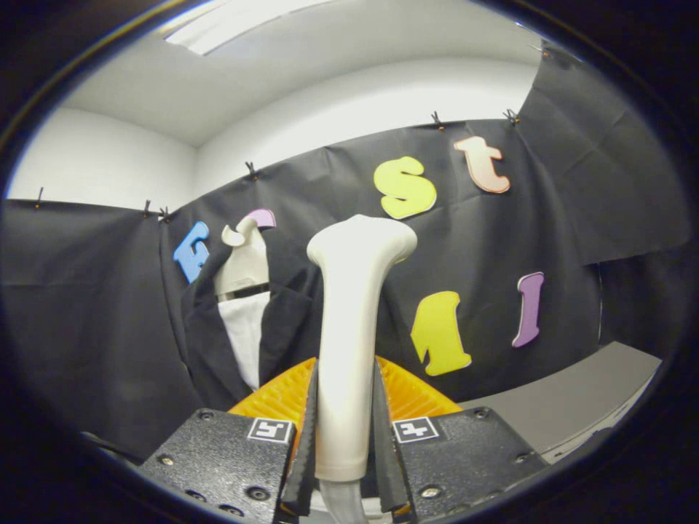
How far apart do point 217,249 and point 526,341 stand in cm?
93.6

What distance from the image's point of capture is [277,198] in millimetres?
871

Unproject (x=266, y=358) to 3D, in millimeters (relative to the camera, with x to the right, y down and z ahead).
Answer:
(-111, 149, 277)

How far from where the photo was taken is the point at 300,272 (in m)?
0.313

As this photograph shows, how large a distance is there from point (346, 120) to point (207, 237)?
1.142m

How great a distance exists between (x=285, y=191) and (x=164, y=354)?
0.960 metres

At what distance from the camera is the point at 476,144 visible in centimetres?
70.2

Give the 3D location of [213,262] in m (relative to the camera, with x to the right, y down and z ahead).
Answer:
(-0.234, 0.000, 0.356)

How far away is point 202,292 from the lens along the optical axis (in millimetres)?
336

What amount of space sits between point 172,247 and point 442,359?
1.268 metres

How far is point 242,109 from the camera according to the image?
1512 millimetres

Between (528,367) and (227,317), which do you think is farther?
(528,367)

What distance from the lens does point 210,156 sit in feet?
5.252

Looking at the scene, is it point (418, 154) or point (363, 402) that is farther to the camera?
point (418, 154)

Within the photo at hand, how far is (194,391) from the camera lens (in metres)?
0.717

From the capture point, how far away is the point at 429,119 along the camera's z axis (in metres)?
0.842

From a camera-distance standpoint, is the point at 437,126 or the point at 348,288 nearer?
the point at 348,288

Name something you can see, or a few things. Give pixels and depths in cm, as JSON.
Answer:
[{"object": "white steamer", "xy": [349, 342], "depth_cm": 12.1}, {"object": "dark jacket", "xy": [218, 342], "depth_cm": 31.1}, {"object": "mannequin", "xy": [244, 266], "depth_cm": 35.1}]
